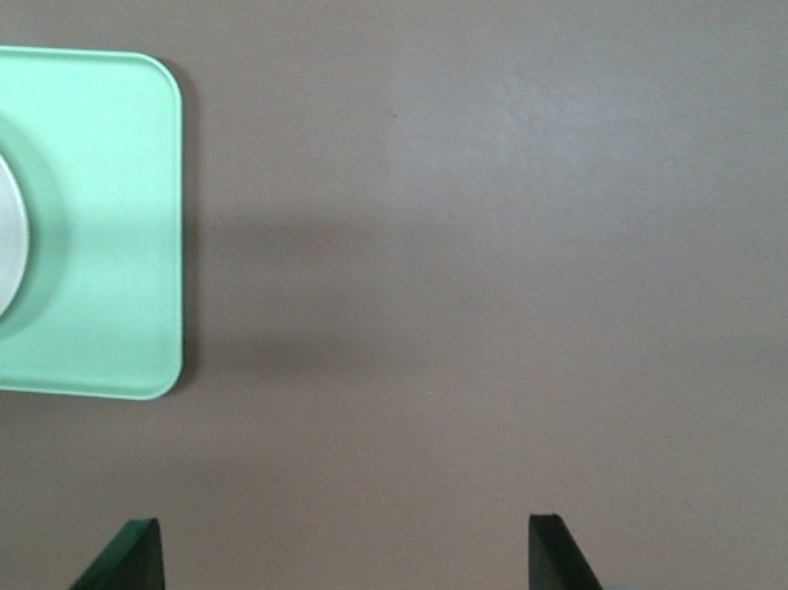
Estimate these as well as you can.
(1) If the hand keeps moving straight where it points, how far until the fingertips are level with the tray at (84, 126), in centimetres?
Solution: Approximately 32.7cm
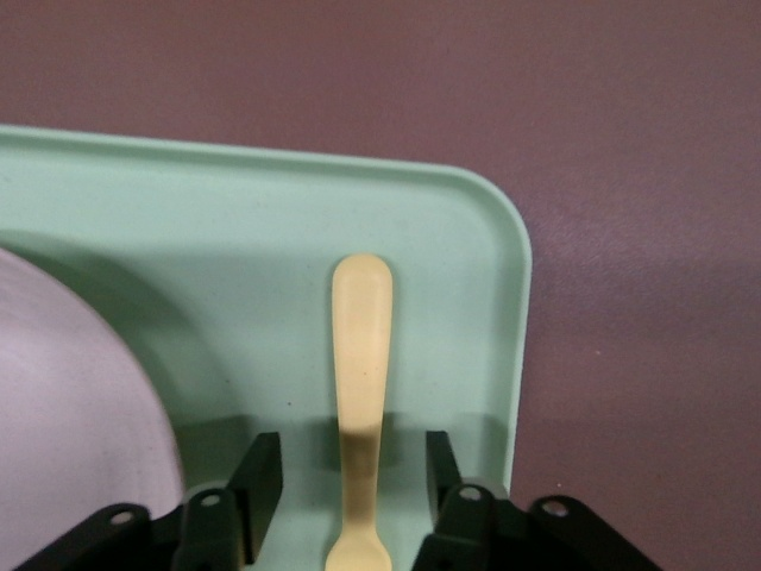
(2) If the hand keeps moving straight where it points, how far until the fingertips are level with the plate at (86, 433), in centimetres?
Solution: Approximately 0.7cm
